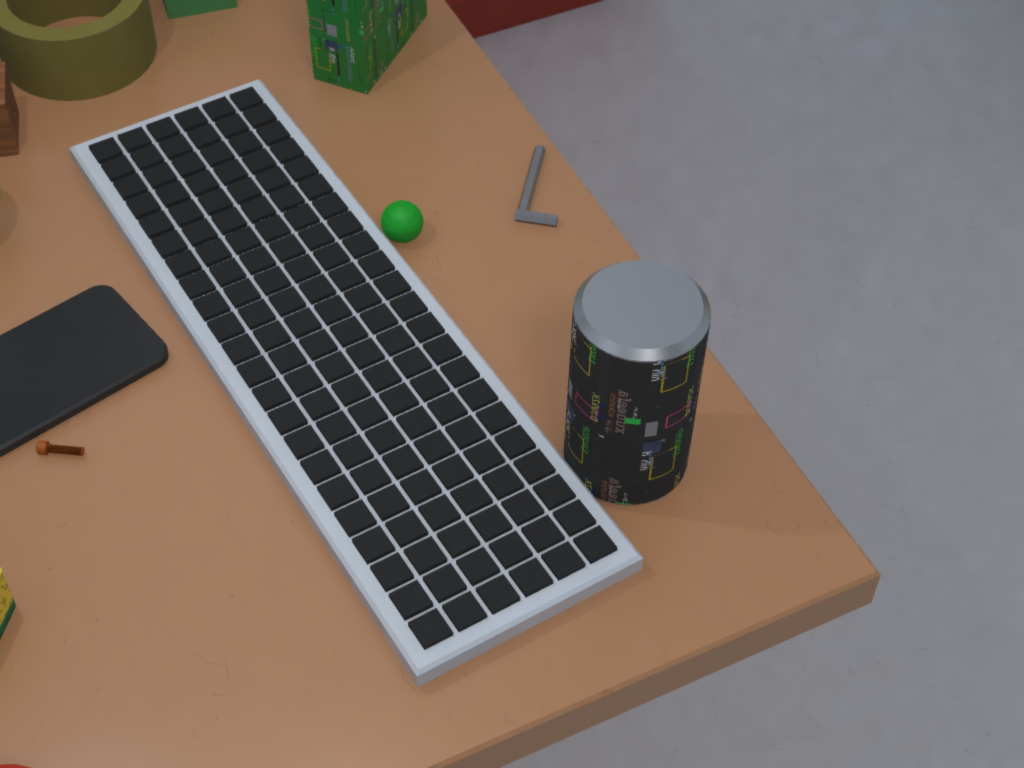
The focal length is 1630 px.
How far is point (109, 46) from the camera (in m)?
1.032
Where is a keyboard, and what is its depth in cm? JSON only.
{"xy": [355, 381], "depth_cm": 88.0}
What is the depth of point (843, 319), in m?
2.048
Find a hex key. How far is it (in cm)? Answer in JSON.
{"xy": [529, 192], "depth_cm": 99.3}
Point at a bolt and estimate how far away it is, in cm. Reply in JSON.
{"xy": [58, 449], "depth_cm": 86.1}
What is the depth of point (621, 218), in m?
2.160
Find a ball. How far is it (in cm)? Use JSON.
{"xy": [402, 221], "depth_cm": 95.4}
